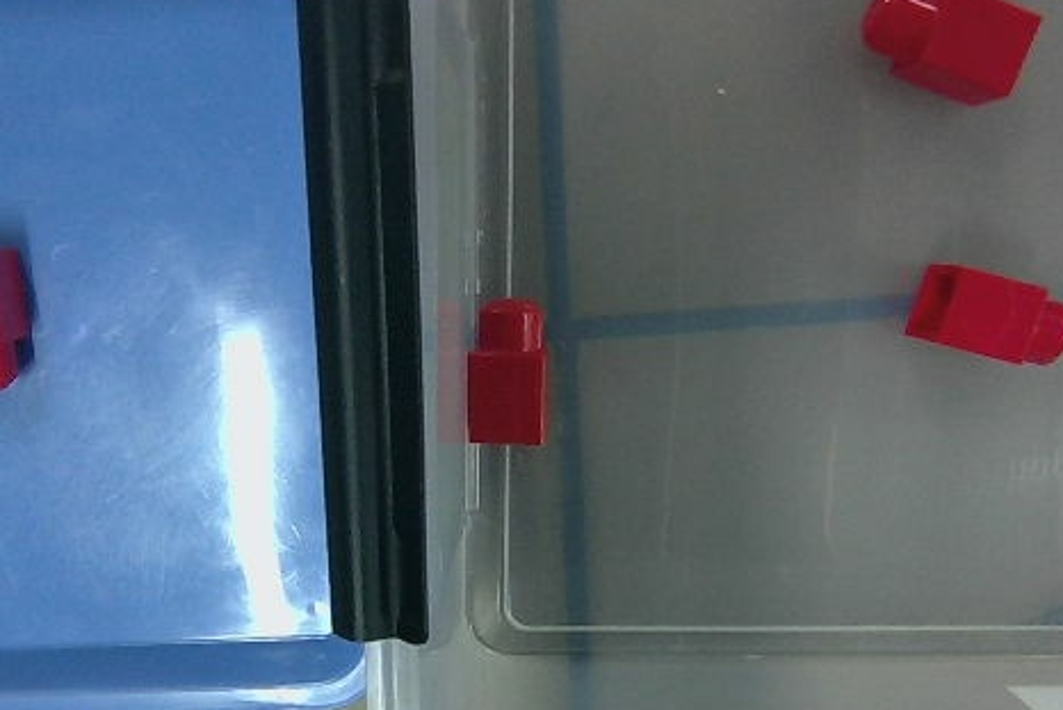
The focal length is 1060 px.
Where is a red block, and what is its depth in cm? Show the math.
Location: (954, 39)
Edge pixels: (872, 7), (1022, 67)
Apparent size = √((1022 - 872)² + (67 - 7)²) = 162 px
Physical size ≈ 6.1 cm
Depth = focal length × physical size / apparent size = 1060 × 6.1 / 162 = 39.9 cm
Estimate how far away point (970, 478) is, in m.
0.467
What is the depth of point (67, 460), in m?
0.469
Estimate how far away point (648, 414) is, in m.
0.461
